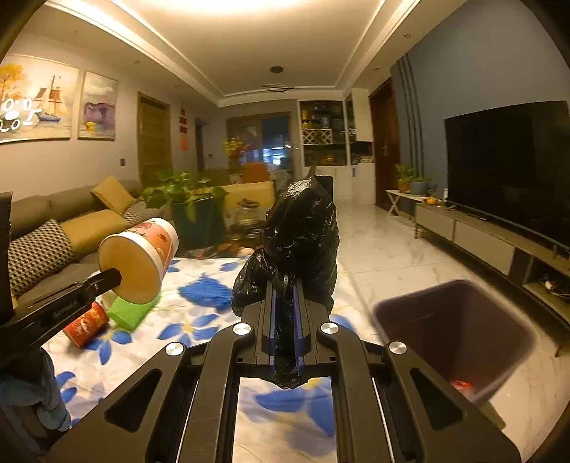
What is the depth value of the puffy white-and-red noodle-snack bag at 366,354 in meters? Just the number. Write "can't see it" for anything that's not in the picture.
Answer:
can't see it
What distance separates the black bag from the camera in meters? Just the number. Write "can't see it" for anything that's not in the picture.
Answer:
0.12
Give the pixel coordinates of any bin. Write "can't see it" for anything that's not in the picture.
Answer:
460,331
